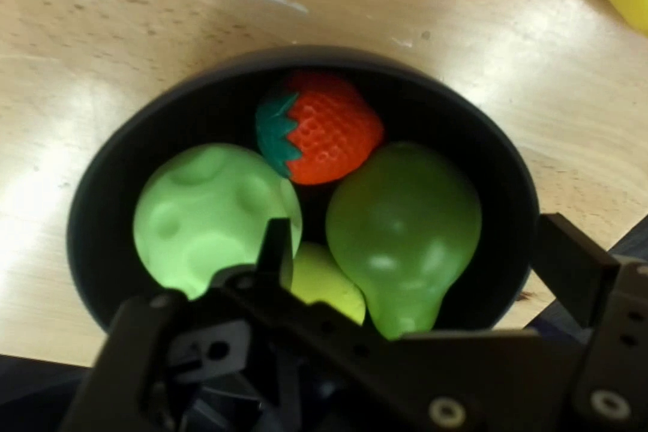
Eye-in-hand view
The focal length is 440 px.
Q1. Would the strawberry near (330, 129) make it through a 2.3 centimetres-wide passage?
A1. nope

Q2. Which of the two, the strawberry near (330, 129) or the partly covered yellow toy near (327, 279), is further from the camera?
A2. I think the partly covered yellow toy.

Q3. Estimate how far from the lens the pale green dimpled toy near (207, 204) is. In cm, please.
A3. Around 15.0 centimetres.

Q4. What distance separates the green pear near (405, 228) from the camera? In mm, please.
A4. 163 millimetres.

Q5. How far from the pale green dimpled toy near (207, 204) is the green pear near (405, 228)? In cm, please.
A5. It comes to 7.1 centimetres.

